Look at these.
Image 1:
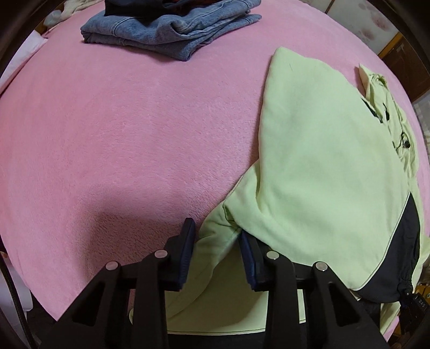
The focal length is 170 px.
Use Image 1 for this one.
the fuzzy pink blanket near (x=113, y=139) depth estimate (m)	0.13
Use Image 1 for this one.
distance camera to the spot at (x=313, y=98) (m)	0.15
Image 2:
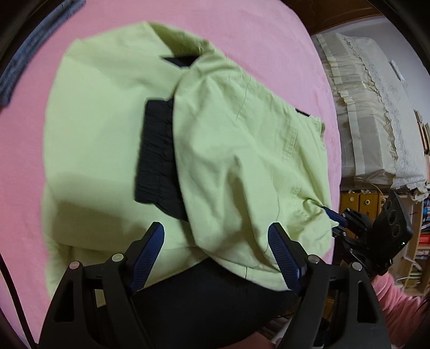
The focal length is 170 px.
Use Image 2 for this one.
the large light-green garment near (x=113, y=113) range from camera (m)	0.13
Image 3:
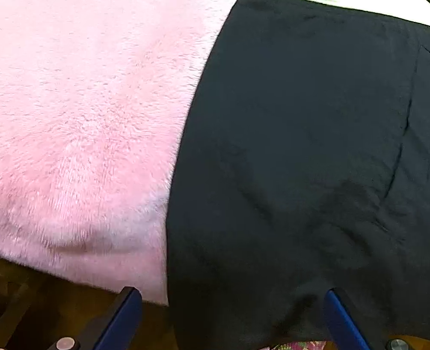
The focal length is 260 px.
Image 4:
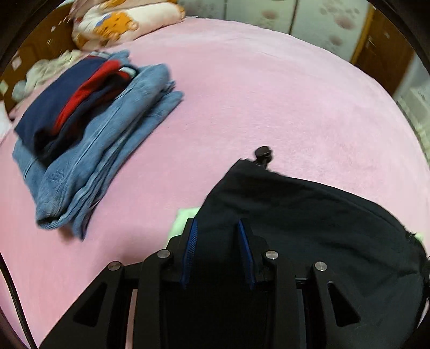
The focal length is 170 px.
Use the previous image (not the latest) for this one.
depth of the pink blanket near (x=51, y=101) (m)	0.11
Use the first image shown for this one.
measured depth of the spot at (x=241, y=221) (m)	0.11
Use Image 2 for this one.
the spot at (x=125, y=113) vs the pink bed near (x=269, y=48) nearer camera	spot at (x=125, y=113)
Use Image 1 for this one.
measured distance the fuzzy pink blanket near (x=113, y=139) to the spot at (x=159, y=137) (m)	0.04
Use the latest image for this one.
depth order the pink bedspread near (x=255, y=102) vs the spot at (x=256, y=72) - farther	spot at (x=256, y=72)
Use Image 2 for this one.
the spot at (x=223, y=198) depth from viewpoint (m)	0.15
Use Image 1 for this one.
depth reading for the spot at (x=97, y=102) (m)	0.13
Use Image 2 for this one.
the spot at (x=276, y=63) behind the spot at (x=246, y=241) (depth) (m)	0.14
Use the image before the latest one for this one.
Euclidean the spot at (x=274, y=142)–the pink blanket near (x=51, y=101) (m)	0.11
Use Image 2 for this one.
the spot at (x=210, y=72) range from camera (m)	0.17
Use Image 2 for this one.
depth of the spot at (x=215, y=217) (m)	0.15
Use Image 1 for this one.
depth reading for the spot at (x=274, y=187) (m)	0.13
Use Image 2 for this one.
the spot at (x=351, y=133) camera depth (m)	0.89
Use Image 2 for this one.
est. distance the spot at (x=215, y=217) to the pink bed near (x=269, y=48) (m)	0.39
